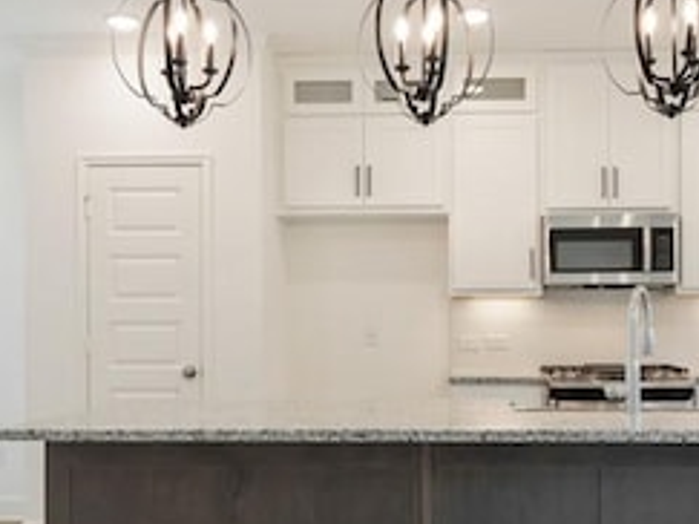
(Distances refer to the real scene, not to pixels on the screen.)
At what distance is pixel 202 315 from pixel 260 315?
31 cm

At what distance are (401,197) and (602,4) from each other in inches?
60.3

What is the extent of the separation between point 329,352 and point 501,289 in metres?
1.15

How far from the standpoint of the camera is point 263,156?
5.59 meters

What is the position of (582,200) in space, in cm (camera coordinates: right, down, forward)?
(131, -34, 564)

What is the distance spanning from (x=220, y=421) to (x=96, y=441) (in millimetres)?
345

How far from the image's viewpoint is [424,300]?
20.1 ft

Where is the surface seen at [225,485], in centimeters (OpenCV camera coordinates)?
(-35, 65, 294)

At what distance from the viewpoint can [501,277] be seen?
569cm

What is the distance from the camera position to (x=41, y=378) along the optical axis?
559 cm

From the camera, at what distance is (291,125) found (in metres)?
5.89

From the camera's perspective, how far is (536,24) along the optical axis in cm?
527

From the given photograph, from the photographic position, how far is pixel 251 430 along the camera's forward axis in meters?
2.75

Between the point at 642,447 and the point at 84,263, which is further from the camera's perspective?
the point at 84,263

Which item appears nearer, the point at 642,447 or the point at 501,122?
the point at 642,447

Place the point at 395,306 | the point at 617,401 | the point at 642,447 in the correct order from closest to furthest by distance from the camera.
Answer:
the point at 642,447
the point at 617,401
the point at 395,306

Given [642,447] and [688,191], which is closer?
[642,447]

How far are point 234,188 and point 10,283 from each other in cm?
186

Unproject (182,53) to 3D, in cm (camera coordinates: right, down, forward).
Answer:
(-50, -62, 318)

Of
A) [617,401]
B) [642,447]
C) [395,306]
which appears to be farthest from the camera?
[395,306]

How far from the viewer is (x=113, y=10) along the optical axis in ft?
17.2

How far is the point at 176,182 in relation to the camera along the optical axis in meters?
5.59

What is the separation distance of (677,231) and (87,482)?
3.73m
